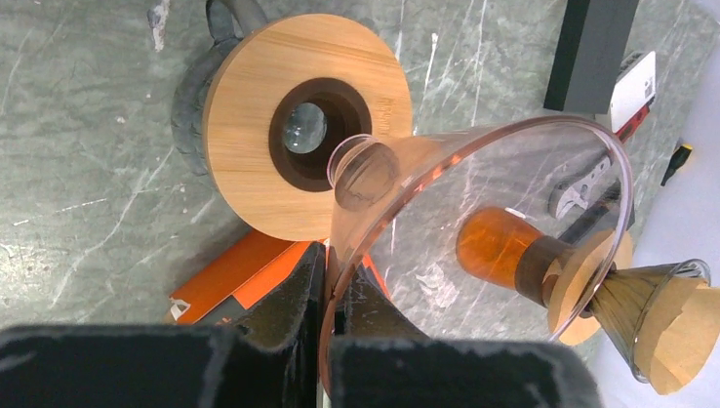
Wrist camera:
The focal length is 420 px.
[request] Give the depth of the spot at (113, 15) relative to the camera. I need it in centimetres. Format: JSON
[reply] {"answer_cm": 24.3}
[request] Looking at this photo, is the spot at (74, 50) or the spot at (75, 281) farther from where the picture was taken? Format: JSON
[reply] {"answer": "spot at (75, 281)"}
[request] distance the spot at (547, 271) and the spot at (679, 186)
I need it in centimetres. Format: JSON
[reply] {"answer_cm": 80.8}
